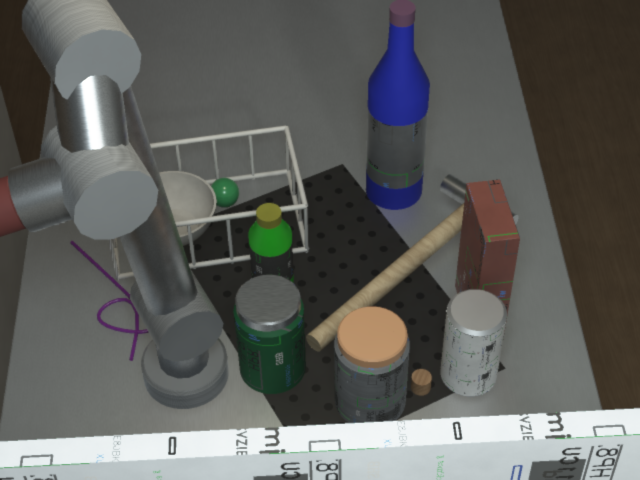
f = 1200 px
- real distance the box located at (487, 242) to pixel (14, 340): 2 feet
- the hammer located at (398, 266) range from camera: 5 feet
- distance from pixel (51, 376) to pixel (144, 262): 1 foot
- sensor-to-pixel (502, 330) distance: 4 feet
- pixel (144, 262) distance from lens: 4 feet
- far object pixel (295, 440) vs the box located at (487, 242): the box located at (487, 242)
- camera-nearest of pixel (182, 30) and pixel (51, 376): pixel (51, 376)
